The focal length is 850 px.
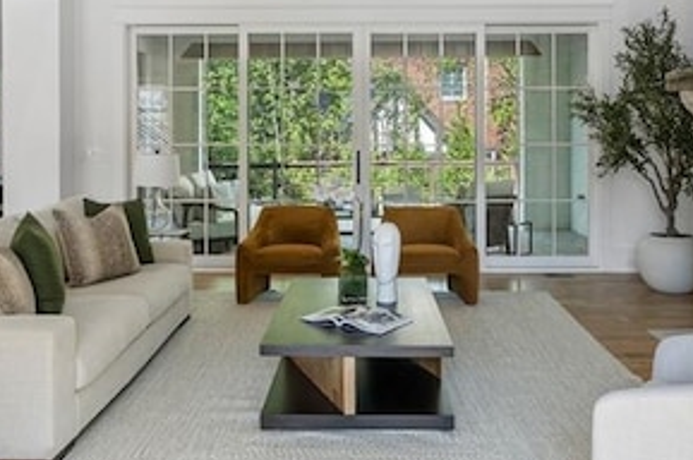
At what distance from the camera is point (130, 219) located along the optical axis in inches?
208

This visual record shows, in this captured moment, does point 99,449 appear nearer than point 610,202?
Yes

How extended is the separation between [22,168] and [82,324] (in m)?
3.64

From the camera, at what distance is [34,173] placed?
6974 mm

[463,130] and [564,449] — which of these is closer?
[564,449]

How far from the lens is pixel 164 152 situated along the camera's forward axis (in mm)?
7220

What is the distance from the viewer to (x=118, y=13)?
23.4 feet

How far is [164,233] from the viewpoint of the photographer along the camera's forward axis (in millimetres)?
7039

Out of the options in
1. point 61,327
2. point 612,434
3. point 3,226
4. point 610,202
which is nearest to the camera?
point 612,434

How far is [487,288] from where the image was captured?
6650mm

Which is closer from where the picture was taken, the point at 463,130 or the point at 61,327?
the point at 61,327

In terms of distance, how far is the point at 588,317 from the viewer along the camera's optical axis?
5733 millimetres

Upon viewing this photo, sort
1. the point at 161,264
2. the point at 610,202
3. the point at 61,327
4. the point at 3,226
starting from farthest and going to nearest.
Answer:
the point at 610,202, the point at 161,264, the point at 3,226, the point at 61,327

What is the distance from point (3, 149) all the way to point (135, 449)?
4.27 metres

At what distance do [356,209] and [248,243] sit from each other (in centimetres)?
142

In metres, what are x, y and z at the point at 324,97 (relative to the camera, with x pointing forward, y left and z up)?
(7.24, 0.19, 1.15)

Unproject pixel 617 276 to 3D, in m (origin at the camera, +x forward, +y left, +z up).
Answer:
(7.12, -2.26, -0.37)

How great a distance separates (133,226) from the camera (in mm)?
5285

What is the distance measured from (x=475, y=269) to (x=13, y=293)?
334 centimetres

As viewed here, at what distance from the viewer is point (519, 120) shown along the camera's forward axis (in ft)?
23.7

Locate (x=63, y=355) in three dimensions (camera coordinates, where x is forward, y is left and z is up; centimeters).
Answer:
(334, 108, -47)

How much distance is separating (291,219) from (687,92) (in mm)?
2932

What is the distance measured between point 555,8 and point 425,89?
1290 mm
